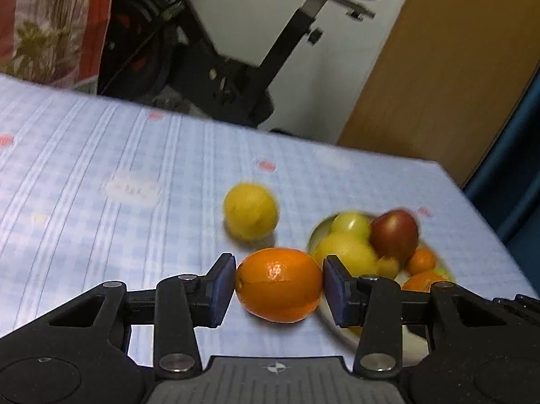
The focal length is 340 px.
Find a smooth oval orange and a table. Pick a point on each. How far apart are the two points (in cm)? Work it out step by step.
Smooth oval orange: at (279, 284), depth ≈ 13.4 cm
Table: at (55, 193), depth ≈ 29.8 cm
Gap in the image plane ≈ 23.2 cm
Depth gap = 29.8 − 13.4 = 16.4 cm
Straight-line distance = √(gap in the image plane² + depth gap²) = √(23.2² + 16.4²) = 28.4 cm
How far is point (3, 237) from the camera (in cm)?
23.2
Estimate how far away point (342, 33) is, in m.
1.198
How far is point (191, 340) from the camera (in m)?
0.069
